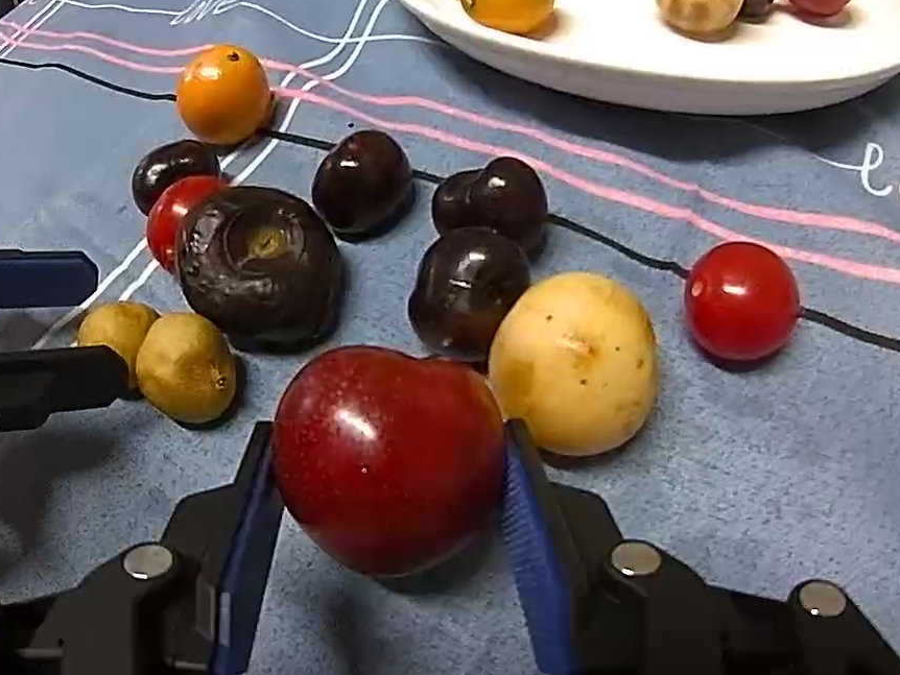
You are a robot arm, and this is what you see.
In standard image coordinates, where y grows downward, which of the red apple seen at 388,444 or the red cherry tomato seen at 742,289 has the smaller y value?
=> the red cherry tomato
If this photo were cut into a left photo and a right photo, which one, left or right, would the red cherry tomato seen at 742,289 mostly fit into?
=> right
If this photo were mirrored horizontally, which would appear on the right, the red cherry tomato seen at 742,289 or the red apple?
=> the red apple
